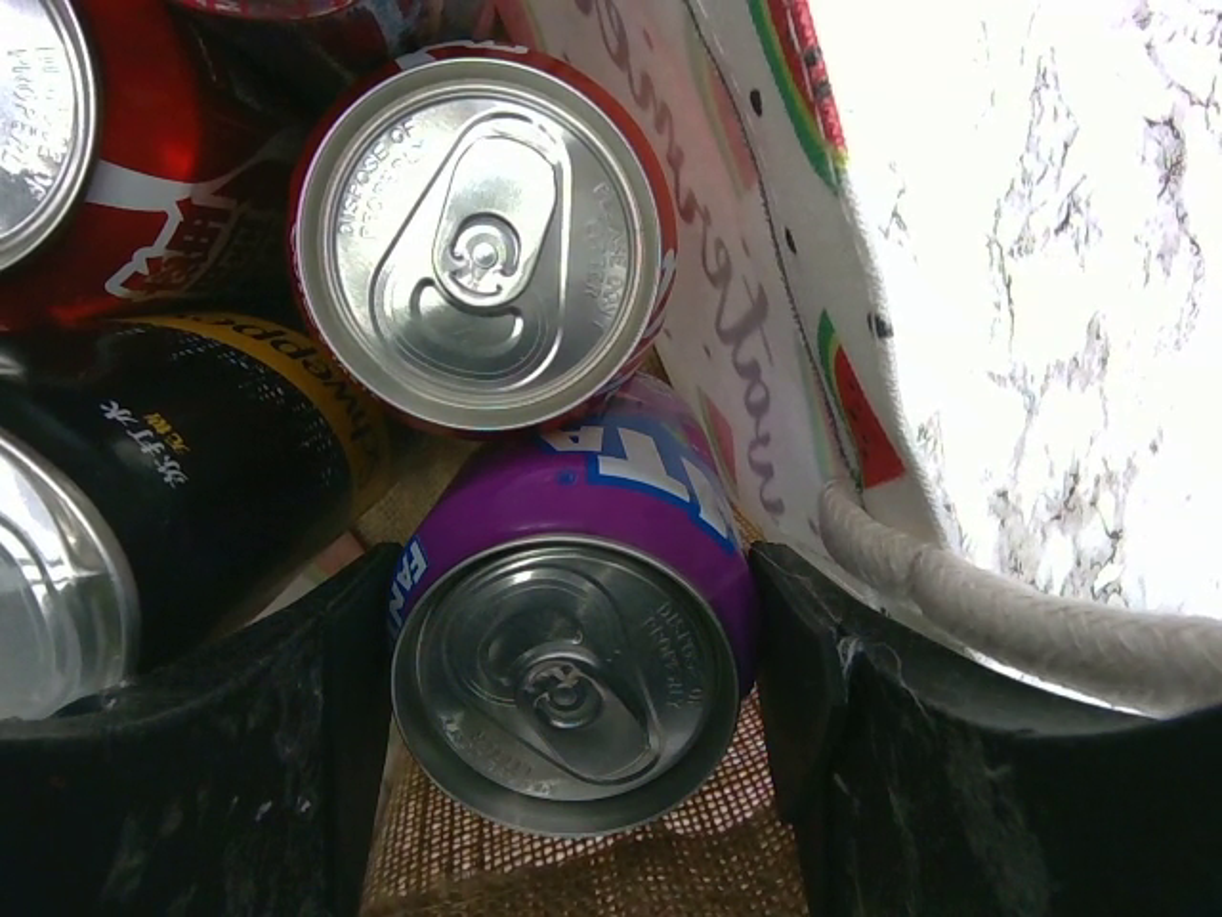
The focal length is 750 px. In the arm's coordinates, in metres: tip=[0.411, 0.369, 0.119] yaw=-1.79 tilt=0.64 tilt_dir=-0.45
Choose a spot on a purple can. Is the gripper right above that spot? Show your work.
Purple can: pixel (573, 669)
Where the gripper would land: (580, 554)
Gap right in the image ≈ -0.007 m
Gap up in the image ≈ 0.001 m
Image right, in the arm's axes = (cos(yaw), sin(yaw)) = (cos(-1.79), sin(-1.79)) = (-0.217, -0.976)
Image up, in the arm's axes = (-sin(yaw), cos(yaw)) = (0.976, -0.217)
Move = gap right × image right + gap up × image up = -0.007 × (-0.217, -0.976) + 0.001 × (0.976, -0.217) = (0.002, 0.007) m
Goal = tip + move = (0.411, 0.369) + (0.002, 0.007) = (0.413, 0.376) m
Distance to move = √(0.002² + 0.007²) = 0.007 m
Lined up (within 0.02 m)? 0.007 < 0.02, so yes
